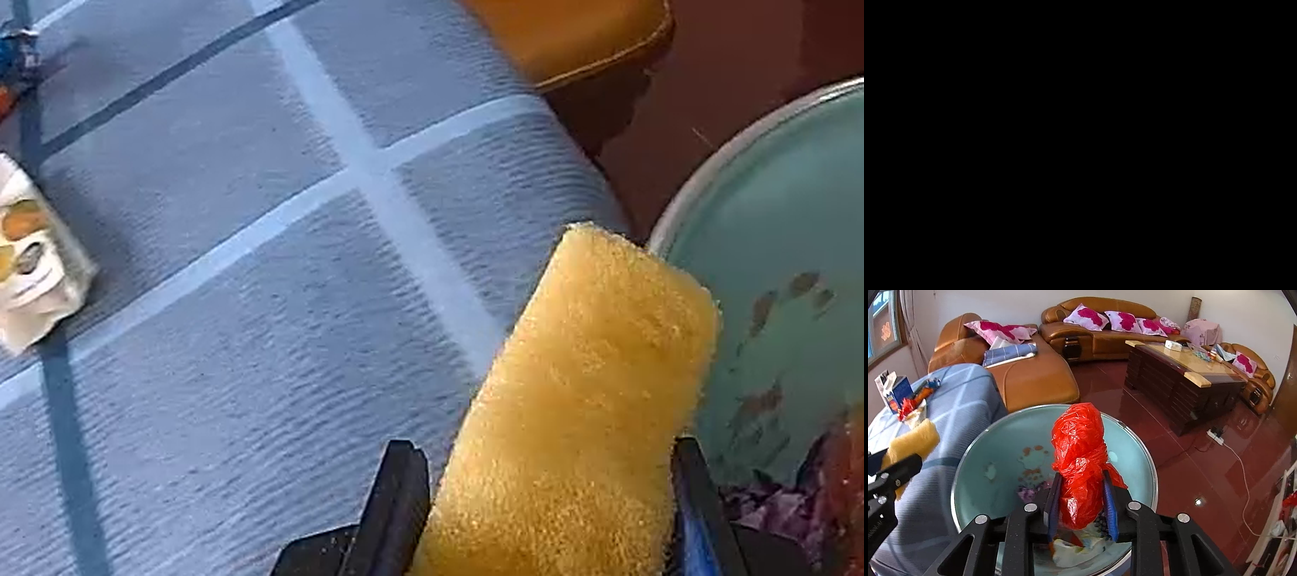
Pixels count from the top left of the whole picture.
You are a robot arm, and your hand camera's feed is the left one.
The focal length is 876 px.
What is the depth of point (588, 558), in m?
0.096
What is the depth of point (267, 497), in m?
0.172
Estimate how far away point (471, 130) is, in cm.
24.0
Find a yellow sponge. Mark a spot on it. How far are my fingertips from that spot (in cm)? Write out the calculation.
Where the fingertips would meet: pixel (537, 479), depth ≈ 13.1 cm
Yellow sponge: pixel (560, 511), depth ≈ 9.8 cm
Forward = object depth - fingertip depth = 9.8 - 13.1 = -3.3 cm
Right of the fingertips ≈ 0.3 cm
Down from the fingertips ≈ -0.5 cm
Total distance = √(forward² + right² + down²) = √((-3.3)² + 0.3² + (-0.5)²) = 3.4 cm
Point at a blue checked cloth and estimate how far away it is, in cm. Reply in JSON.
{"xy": [199, 171], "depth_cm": 25.3}
